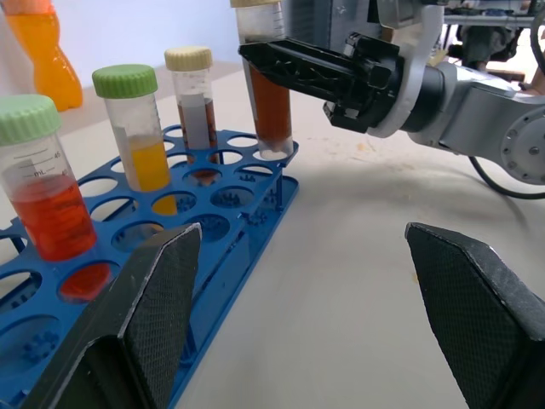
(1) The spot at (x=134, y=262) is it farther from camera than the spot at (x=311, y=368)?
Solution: No.
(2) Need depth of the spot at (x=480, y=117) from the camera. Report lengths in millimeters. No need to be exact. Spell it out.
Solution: Two hundred thirty-six millimetres.
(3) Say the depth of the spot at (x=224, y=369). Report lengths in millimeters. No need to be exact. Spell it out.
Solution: One hundred sixty-three millimetres.
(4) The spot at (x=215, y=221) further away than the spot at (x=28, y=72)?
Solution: No.
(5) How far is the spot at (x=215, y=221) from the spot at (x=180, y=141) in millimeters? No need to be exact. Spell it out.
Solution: One hundred eighteen millimetres.
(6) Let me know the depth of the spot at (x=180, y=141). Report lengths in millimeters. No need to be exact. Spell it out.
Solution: Two hundred ninety-one millimetres.
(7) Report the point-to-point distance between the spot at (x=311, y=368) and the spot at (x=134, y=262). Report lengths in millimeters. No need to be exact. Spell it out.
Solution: One hundred twenty-three millimetres.
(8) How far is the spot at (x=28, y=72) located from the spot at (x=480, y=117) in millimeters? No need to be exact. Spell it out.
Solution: Six hundred fifty-three millimetres.
